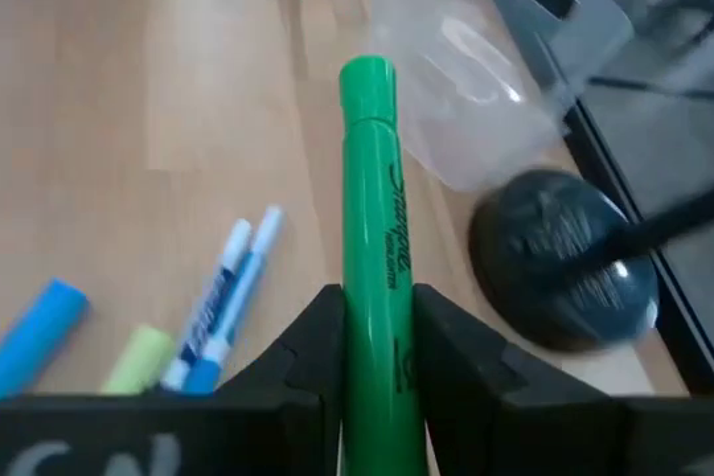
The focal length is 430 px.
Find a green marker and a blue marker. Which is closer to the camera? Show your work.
Green marker: at (384, 422), depth ≈ 8.4 cm
Blue marker: at (201, 382), depth ≈ 18.6 cm
Compare the depths: 8.4 < 18.6
Closer: green marker
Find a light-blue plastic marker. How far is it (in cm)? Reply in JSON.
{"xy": [9, 369], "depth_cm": 16.4}
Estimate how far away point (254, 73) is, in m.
0.288
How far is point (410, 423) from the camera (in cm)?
8.4
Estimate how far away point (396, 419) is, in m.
0.084
